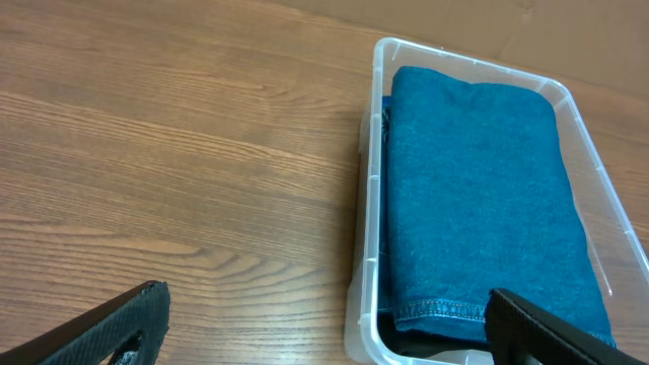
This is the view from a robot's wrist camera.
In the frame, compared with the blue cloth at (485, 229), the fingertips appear lower.
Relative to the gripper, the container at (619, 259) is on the right.
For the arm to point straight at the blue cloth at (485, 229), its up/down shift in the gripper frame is 9.6 centimetres down.
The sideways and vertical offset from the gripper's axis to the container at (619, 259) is 30.5 centimetres right and 14.7 centimetres down.
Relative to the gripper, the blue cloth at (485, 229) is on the right.
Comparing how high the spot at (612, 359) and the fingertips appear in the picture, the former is lower.
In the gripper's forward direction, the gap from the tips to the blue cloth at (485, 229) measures 17.7 centimetres.
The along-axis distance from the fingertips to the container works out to 19.9 centimetres.
